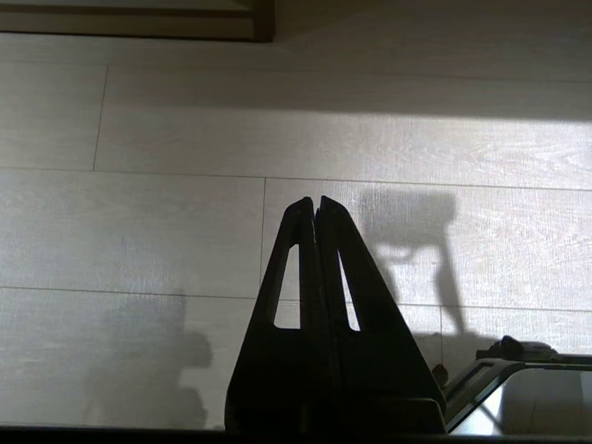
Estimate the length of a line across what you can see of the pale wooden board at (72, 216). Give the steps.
Actual span ≈ 19.0 cm
Opposite edges: (69, 288), (74, 172)
Span in pixels = sqrt((74 - 69)^2 + (288 - 172)^2) = 116 px
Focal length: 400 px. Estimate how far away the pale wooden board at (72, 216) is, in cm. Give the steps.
Depth = focal length * actual span / span in pixels = 400 * 19.0 / 116 = 65.5 cm
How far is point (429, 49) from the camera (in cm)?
69.7
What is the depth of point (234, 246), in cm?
63.6
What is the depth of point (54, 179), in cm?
65.8
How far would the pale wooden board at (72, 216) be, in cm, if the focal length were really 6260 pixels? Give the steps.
Depth = focal length * actual span / span in pixels = 6260 * 19.0 / 116 = 1025.3 cm
